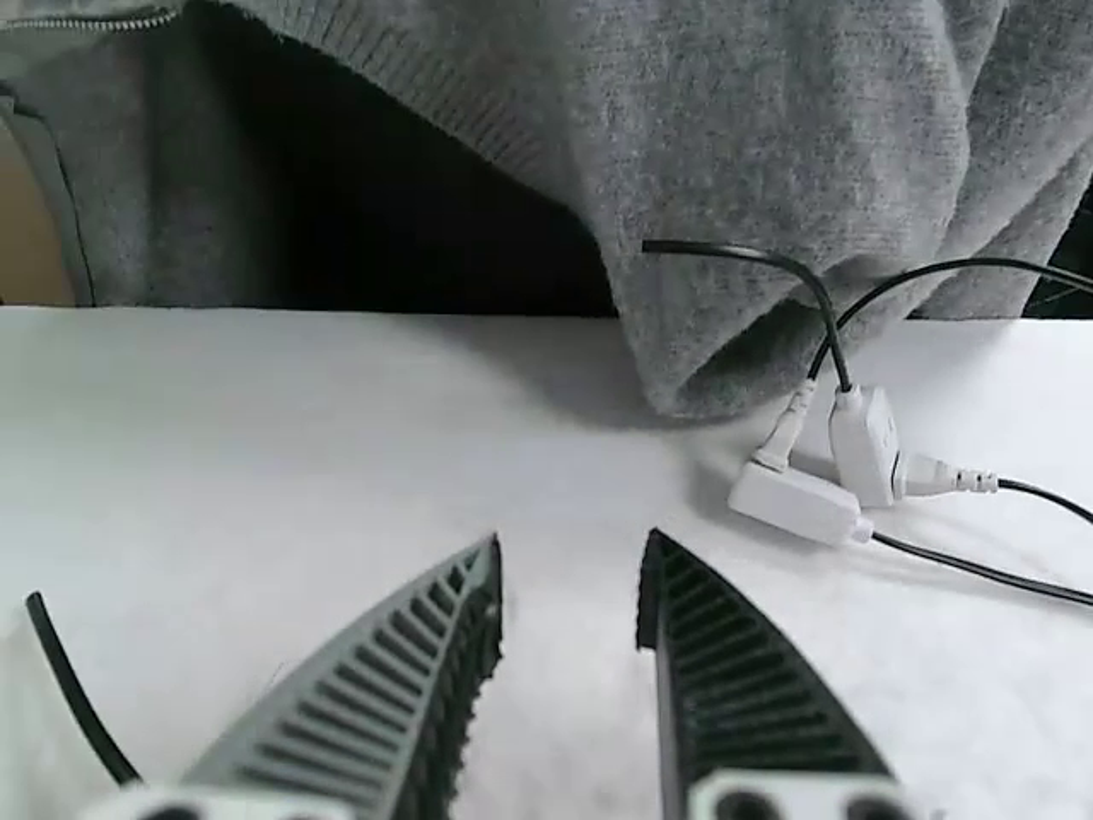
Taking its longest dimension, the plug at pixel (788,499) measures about 0.049 meters.
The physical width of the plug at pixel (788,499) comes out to 0.022 meters.
